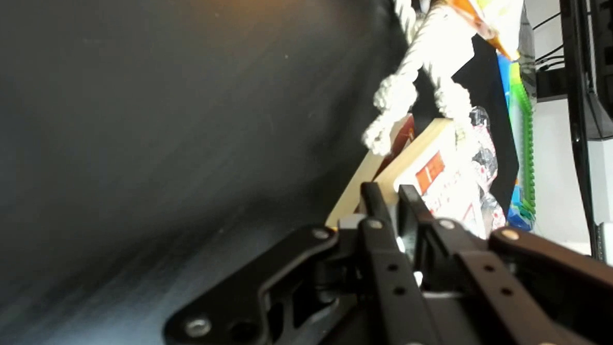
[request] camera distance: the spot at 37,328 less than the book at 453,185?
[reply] Yes
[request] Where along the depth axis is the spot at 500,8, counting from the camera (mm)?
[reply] It's 251 millimeters away.
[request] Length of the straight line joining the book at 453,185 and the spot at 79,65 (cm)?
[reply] I'd say 18.9 centimeters.
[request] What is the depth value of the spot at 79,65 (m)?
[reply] Depth: 0.113 meters.
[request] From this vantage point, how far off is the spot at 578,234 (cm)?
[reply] Its depth is about 98.6 centimeters.
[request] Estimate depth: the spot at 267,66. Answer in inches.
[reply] I'd say 6.8 inches.
